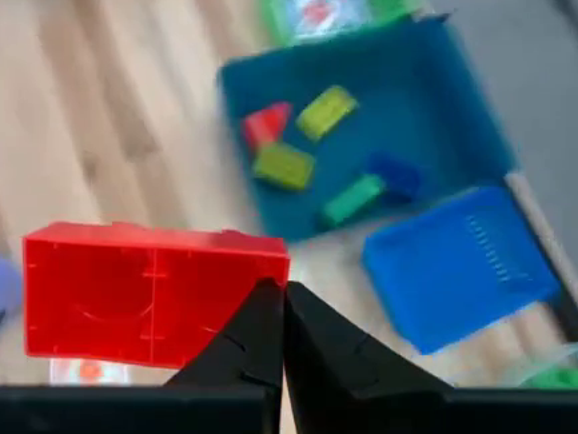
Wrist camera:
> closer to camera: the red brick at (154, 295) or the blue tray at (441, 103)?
the red brick
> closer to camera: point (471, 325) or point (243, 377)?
point (243, 377)
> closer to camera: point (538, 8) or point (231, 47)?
point (231, 47)
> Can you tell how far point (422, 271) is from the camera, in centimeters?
approximately 46.4cm
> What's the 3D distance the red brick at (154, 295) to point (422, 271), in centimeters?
approximately 40.3cm
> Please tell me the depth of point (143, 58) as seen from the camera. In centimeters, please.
approximately 47.2cm
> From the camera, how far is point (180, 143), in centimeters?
approximately 45.3cm
